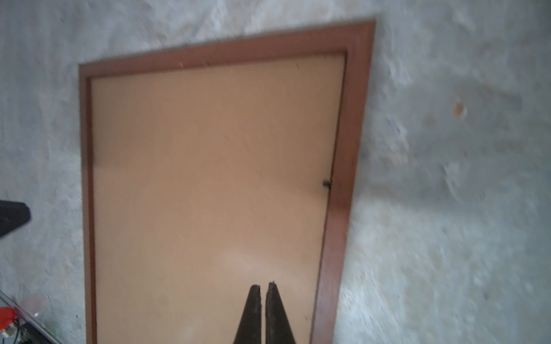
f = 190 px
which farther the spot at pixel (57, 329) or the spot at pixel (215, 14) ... spot at pixel (57, 329)
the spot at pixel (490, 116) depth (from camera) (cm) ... 12
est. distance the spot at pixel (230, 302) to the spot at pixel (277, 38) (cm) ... 24
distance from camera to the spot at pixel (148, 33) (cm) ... 22
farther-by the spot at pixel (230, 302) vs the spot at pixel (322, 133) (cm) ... 5
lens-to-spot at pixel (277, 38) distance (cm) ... 16
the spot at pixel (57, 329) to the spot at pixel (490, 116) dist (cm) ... 66
